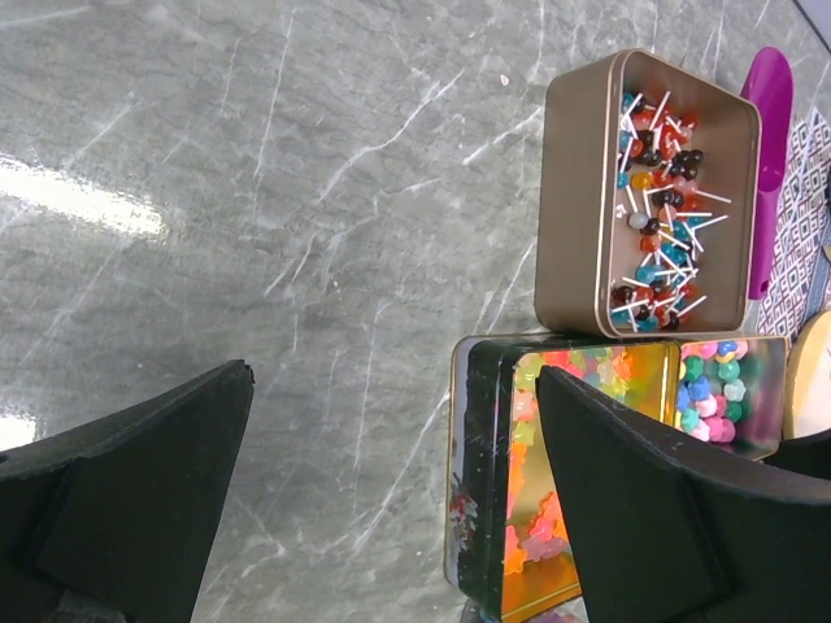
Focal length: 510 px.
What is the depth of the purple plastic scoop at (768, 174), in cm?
46.3
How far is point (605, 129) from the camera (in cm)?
31.3
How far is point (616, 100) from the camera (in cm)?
30.9
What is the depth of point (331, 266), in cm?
27.8
